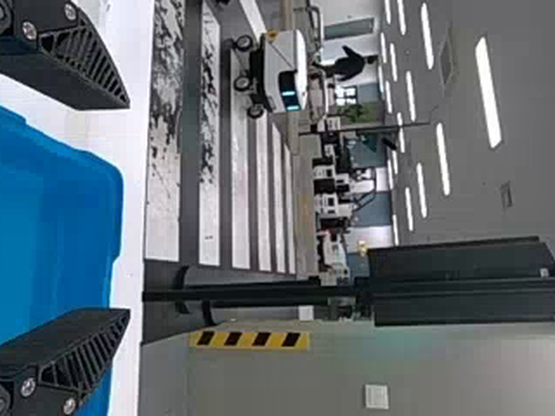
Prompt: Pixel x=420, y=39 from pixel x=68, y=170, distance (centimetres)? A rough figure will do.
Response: about 822 cm

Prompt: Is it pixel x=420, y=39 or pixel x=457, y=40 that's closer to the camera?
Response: pixel x=457, y=40

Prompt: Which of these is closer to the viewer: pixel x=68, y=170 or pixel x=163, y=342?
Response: pixel x=68, y=170

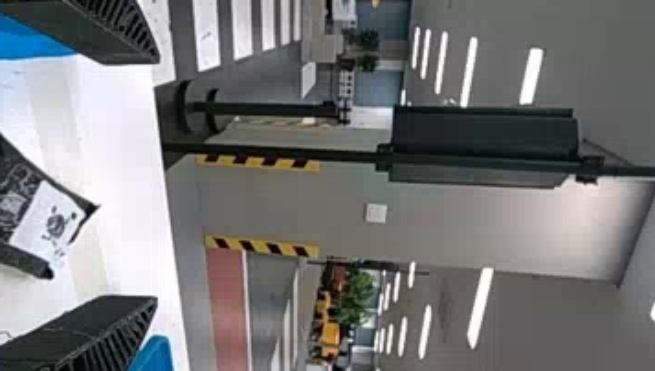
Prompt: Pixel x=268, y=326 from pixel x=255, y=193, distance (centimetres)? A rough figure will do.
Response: about 319 cm

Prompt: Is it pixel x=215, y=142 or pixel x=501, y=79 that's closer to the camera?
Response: pixel x=215, y=142

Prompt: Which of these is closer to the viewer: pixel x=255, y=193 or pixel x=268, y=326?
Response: pixel x=255, y=193

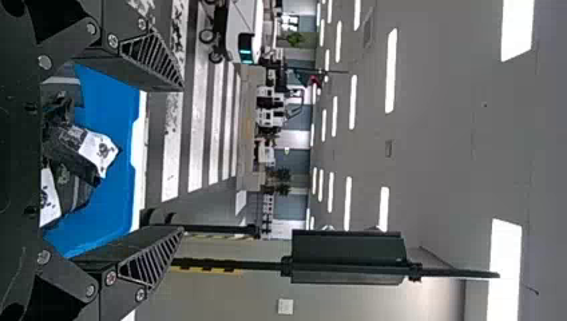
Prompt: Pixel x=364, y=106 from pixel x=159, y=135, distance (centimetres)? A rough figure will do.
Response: about 446 cm

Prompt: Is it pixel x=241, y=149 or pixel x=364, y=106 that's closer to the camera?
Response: pixel x=364, y=106

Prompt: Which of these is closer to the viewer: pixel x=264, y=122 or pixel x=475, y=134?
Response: pixel x=475, y=134

